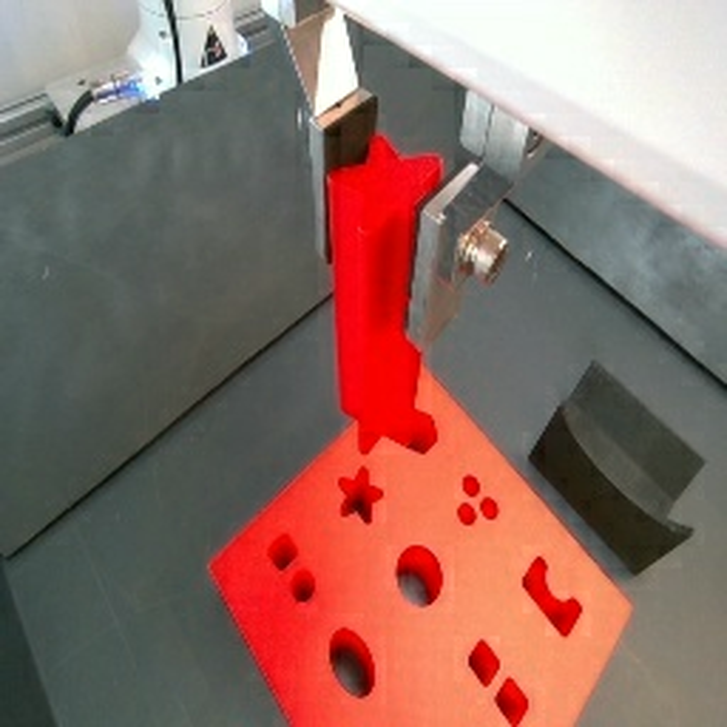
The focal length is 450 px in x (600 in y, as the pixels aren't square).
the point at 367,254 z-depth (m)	0.129
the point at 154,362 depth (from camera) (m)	0.410
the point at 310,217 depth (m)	0.492
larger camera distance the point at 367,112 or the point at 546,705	point at 546,705
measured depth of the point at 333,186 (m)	0.132
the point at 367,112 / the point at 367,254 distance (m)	0.035
